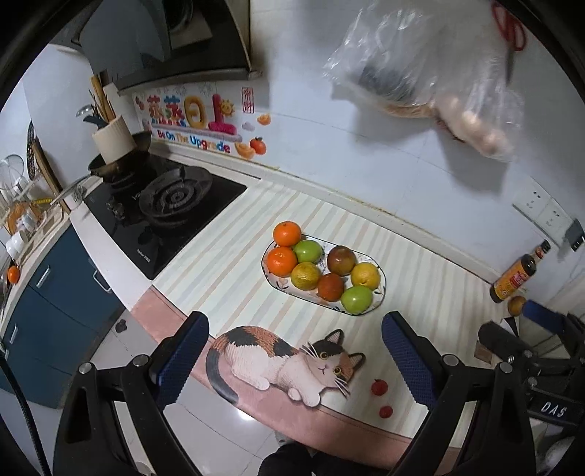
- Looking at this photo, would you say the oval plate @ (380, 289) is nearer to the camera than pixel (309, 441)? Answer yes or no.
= no
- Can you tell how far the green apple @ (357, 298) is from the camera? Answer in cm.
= 40.1
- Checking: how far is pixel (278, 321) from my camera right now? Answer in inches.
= 17.0
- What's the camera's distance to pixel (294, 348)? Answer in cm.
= 39.9
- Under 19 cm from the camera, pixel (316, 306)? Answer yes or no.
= no
